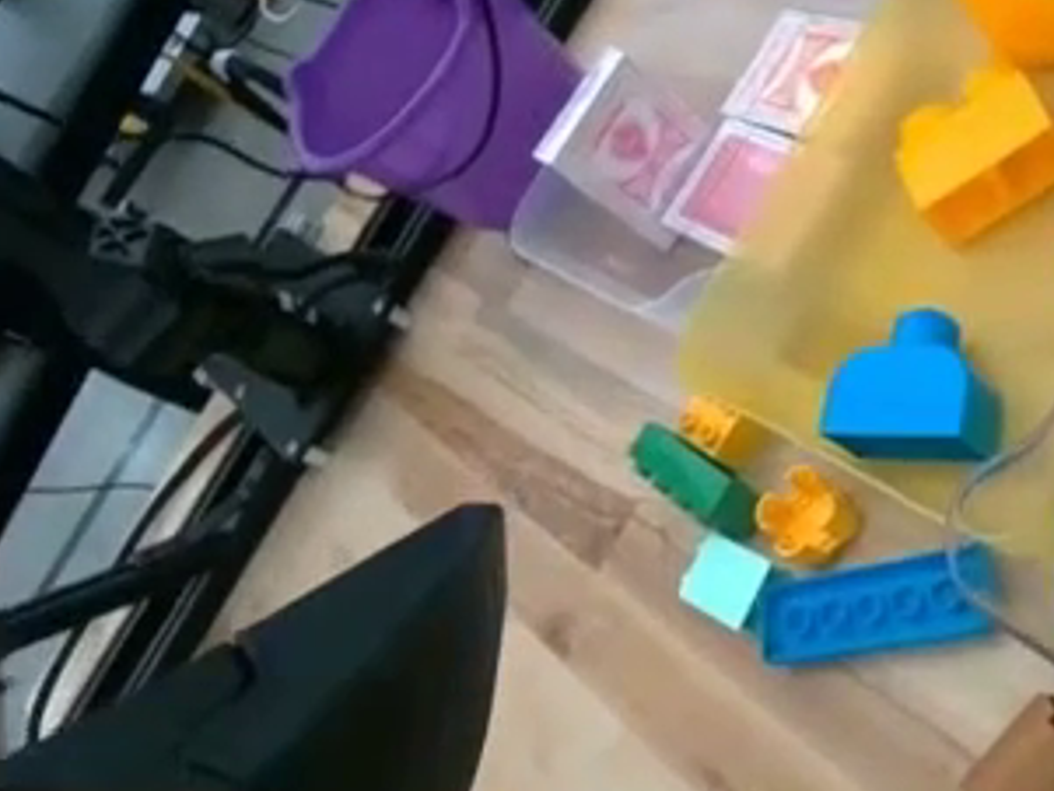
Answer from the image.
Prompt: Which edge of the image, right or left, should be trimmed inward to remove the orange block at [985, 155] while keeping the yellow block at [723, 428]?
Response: Right

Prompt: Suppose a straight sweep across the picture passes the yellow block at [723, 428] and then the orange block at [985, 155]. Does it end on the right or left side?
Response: Right

